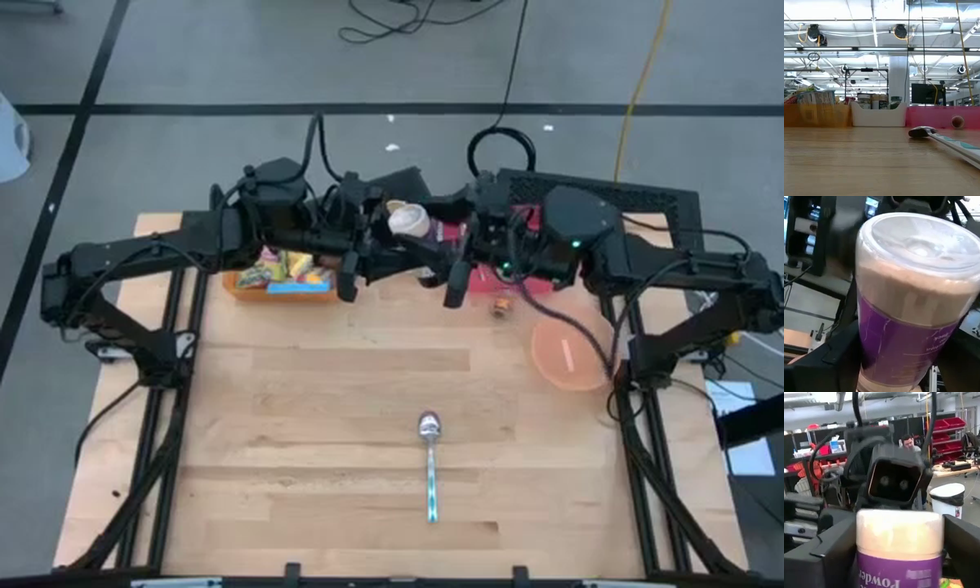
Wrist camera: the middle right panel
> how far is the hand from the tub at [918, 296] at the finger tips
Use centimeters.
About 5.7 centimeters from the tub at [918, 296].
